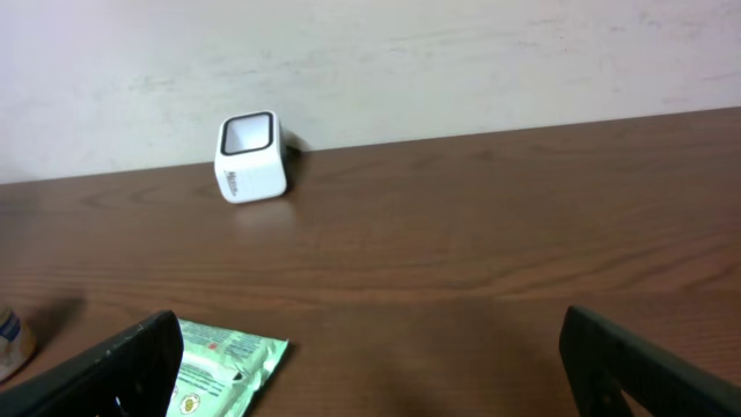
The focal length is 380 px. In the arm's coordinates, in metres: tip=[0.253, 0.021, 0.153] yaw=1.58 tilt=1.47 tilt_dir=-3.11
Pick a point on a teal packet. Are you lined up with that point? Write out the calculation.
Teal packet: at (229, 357)
Spot straight below the gripper: below the image
Offset right in the image ~ -0.119 m
Offset up in the image ~ 0.106 m
Image right, in the arm's axes = (cos(yaw), sin(yaw)) = (cos(1.58), sin(1.58)) = (-0.009, 1.000)
Image up, in the arm's axes = (-sin(yaw), cos(yaw)) = (-1.000, -0.009)
Move = offset right * image right + offset up * image up = -0.119 * (-0.009, 1.000) + 0.106 * (-1.000, -0.009) = (-0.105, -0.120) m
Goal = tip + move = (0.253, 0.021) + (-0.105, -0.120) = (0.148, -0.099) m
Length of the move = sqrt((-0.105)**2 + (-0.120)**2) = 0.159 m
Lined up (within 0.02 m)? 0.159 >= 0.02, so no
